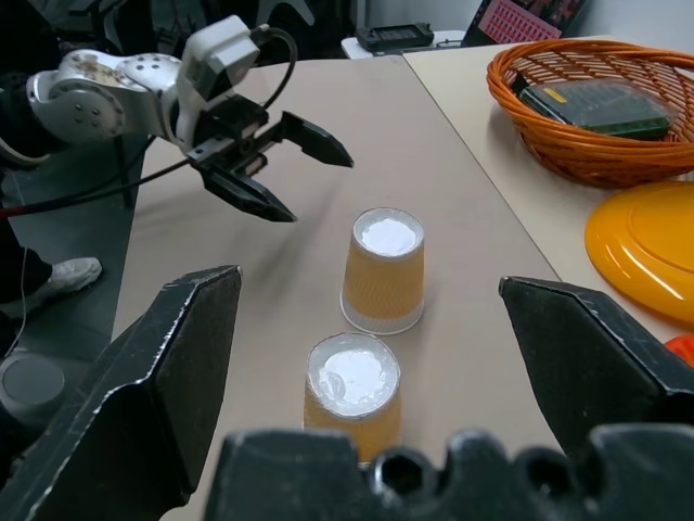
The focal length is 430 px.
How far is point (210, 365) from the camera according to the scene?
79 mm

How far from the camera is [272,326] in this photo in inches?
14.00

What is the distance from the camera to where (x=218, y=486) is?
1.82 inches

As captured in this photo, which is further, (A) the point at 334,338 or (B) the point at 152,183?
(B) the point at 152,183

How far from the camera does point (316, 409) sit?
236mm

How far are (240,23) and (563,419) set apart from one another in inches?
11.95

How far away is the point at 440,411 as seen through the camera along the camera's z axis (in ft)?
1.007

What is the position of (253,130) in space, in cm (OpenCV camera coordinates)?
(-7.1, -10.3, 34.2)

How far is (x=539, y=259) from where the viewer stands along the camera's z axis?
41.0 cm

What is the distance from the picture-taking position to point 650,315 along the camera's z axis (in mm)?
359

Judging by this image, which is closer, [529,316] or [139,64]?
[529,316]

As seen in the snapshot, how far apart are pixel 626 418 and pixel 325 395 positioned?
18.1cm

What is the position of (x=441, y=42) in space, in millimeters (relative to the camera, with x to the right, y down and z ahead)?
(297, -644, 1263)

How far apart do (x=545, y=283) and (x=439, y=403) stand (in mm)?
248

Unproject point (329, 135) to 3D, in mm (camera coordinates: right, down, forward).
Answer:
(-11, -108, 371)

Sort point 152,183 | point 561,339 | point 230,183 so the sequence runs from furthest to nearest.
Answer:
1. point 152,183
2. point 230,183
3. point 561,339

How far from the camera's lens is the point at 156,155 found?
517 millimetres

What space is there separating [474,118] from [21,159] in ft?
1.747

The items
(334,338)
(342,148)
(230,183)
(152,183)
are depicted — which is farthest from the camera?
(152,183)

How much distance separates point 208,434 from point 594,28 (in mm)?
1000

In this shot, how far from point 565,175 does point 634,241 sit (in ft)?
0.445

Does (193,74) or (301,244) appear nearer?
(193,74)

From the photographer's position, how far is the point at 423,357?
0.337m
